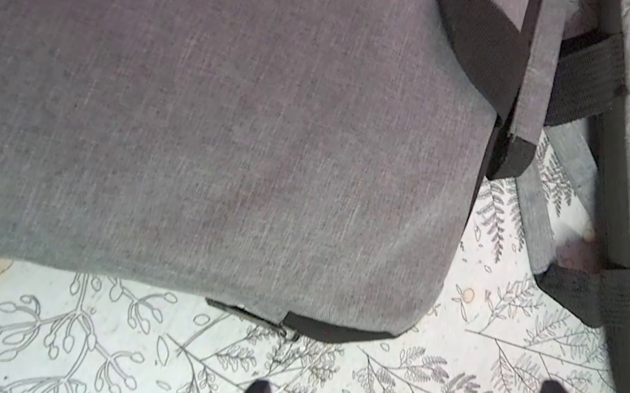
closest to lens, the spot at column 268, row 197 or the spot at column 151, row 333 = The spot at column 268, row 197.
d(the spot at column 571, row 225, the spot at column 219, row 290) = 23.0 centimetres.
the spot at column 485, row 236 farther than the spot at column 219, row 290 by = 8.2 centimetres.
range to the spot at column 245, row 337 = 23.6 centimetres.
